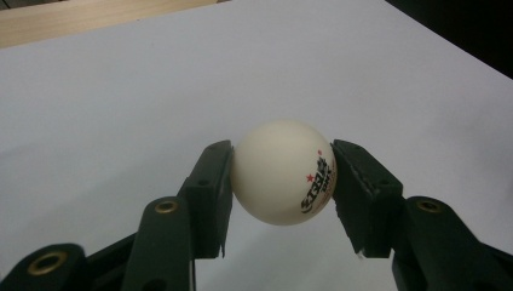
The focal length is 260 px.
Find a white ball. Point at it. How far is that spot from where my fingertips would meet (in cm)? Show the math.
Where the fingertips would meet: pixel (279, 163), depth ≈ 11.4 cm
White ball: pixel (283, 166), depth ≈ 7.1 cm
Forward = object depth - fingertip depth = 7.1 - 11.4 = -4.3 cm
Right of the fingertips ≈ -0.2 cm
Down from the fingertips ≈ -0.2 cm
Total distance = sqrt(forward^2 + right^2 + down^2) = sqrt((-4.3)^2 + (-0.2)^2 + (-0.2)^2) = 4.3 cm
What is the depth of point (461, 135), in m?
0.29
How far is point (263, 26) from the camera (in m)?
0.34
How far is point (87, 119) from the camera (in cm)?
21.9
